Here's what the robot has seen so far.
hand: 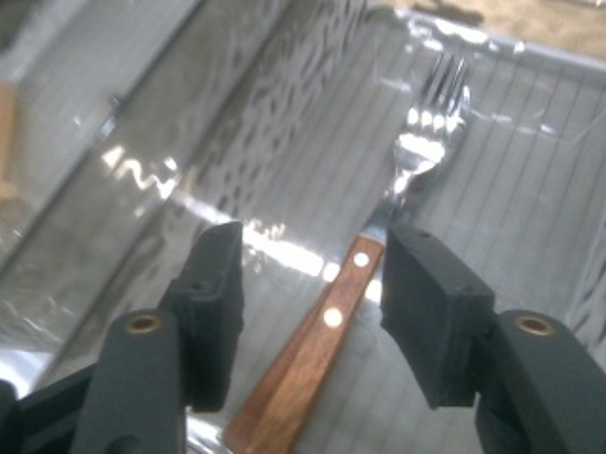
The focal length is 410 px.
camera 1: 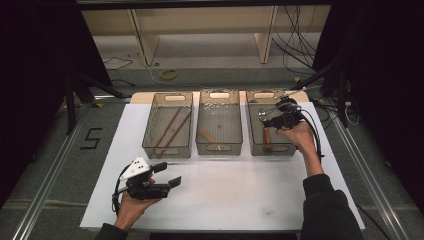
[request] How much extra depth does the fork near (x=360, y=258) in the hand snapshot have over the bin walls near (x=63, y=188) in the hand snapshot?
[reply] 4.0 centimeters
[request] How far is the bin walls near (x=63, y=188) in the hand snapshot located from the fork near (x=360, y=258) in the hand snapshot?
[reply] 11.7 centimeters
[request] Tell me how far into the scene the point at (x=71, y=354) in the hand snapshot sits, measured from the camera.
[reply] 11.6 centimeters
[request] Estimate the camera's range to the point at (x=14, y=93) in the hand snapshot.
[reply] 23.8 centimeters
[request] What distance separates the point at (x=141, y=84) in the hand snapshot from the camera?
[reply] 15.1 centimeters
